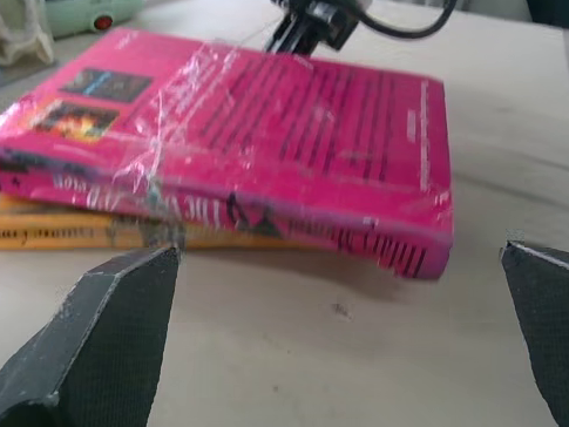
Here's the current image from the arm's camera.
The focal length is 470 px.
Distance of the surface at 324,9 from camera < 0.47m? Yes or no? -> Yes.
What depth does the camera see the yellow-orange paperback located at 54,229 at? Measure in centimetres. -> 19.5
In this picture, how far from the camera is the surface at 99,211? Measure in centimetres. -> 19.7
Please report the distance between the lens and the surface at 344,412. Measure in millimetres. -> 154
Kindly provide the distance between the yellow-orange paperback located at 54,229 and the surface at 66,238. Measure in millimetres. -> 6
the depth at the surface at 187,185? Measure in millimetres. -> 176
